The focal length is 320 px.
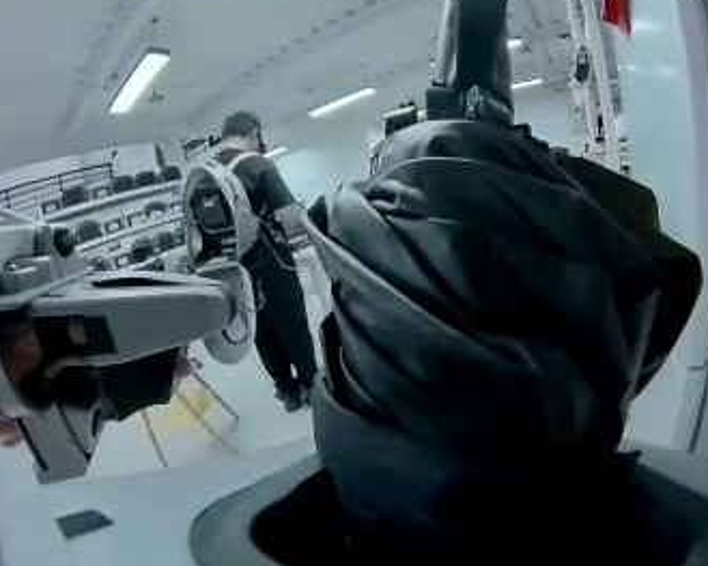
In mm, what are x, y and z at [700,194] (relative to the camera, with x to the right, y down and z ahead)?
(462, -126, 266)

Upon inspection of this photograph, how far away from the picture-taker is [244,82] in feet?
12.470

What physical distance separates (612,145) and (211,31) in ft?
11.006

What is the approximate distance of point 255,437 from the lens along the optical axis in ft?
5.881

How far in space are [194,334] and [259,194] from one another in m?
1.429

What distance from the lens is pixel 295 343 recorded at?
177.4 cm

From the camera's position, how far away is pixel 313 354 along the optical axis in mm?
1834

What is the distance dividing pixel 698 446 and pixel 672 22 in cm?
78.2

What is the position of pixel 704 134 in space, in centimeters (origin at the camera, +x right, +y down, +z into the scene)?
(44.4, -20.6, 23.6)

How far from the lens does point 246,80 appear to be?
3773 millimetres

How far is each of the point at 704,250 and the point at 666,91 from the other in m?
0.274

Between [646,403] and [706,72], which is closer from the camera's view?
[706,72]

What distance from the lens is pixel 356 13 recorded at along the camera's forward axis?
108.57 inches

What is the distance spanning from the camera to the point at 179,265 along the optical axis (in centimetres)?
436.4

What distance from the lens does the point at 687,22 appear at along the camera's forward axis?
0.635 ft
